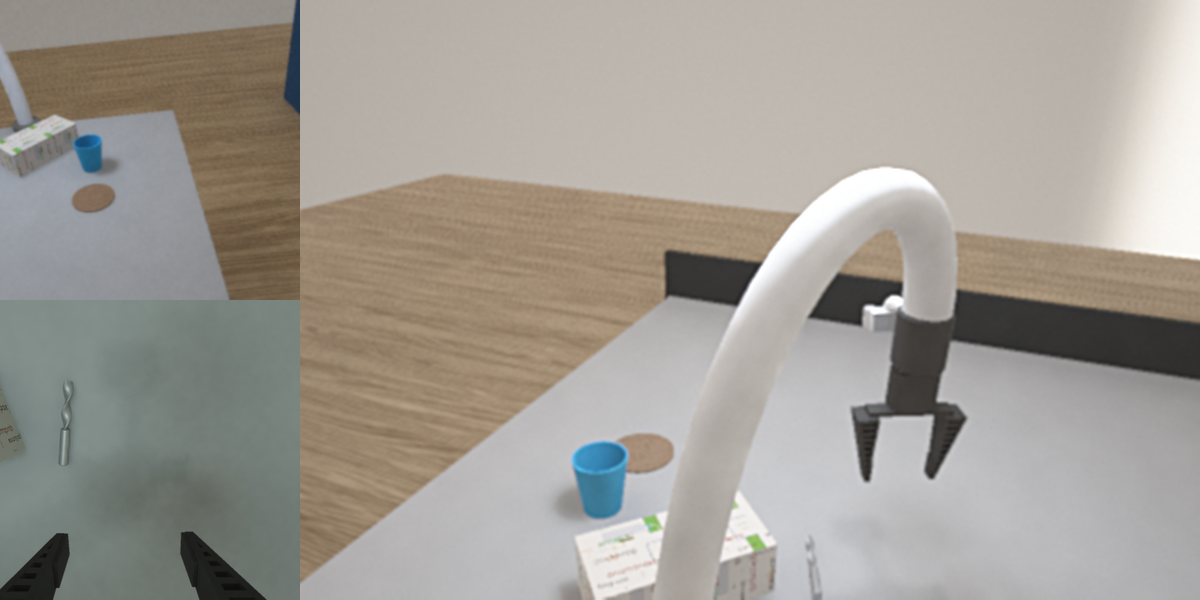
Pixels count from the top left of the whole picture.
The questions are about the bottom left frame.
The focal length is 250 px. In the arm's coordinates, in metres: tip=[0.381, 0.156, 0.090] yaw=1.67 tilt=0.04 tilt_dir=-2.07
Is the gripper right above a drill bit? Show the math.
Drill bit: at (65, 422)
Going straight down, the gripper lands at: (127, 464)
Offset right in the picture: about -0.068 m
Offset up in the picture: about 0.052 m
Picture right, in the arm's axes = (cos(yaw), sin(yaw)) = (cos(1.67), sin(1.67)) = (-0.099, 0.995)
Picture up, in the arm's axes = (-sin(yaw), cos(yaw)) = (-0.995, -0.099)
Move = offset right * picture right + offset up * picture up = -0.068 * (-0.099, 0.995) + 0.052 * (-0.995, -0.099) = (-0.045, -0.073) m
New position = tip + move = (0.381, 0.156) + (-0.045, -0.073) = (0.336, 0.083) m
Length of the move = sqrt((-0.045)^2 + (-0.073)^2) = 0.086 m
Lined up (within 0.02 m)? 0.086 >= 0.02, so no
